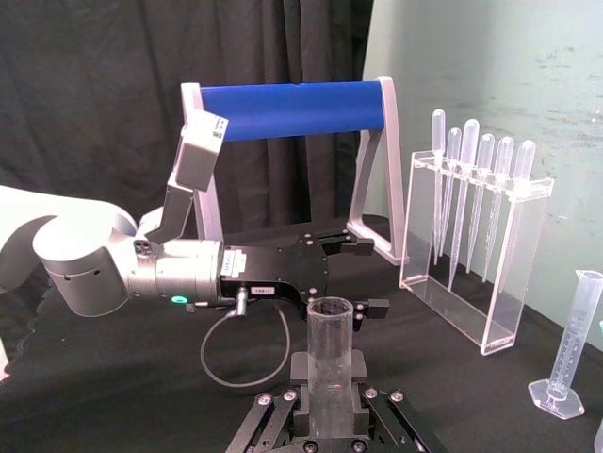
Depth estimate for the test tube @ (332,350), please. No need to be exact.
6 inches
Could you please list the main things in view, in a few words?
Robot arm, clear cylinders, pipettes in a rack, blue-and-white frame, black curtain
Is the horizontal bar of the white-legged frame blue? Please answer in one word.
Yes
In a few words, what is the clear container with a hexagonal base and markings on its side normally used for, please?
Measuring liquid volumes
